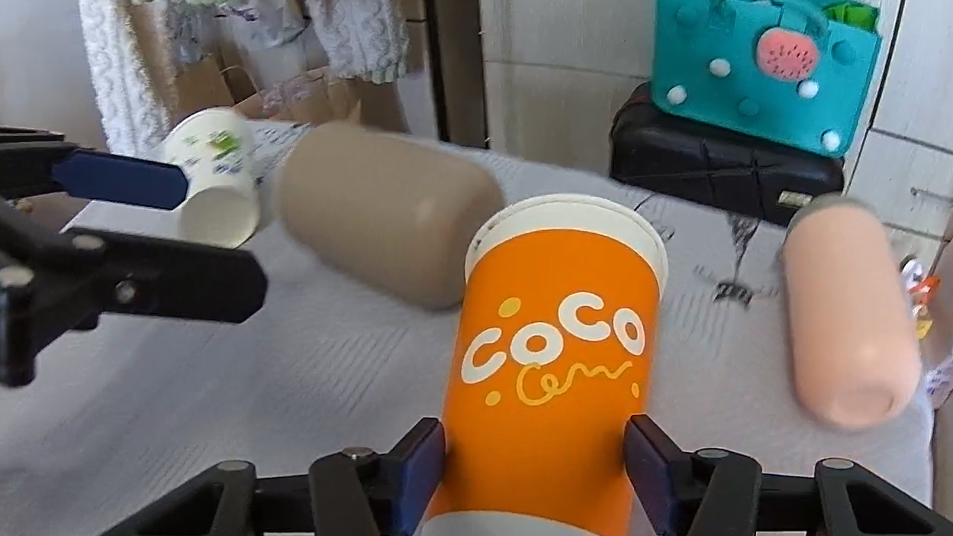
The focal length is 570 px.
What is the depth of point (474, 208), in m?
0.261
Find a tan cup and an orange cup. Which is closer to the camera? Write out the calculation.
Tan cup: at (857, 360), depth ≈ 21.2 cm
Orange cup: at (564, 274), depth ≈ 15.1 cm
Compare the depths: 15.1 < 21.2
Closer: orange cup
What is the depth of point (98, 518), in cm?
20.2
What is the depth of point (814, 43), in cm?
59.1
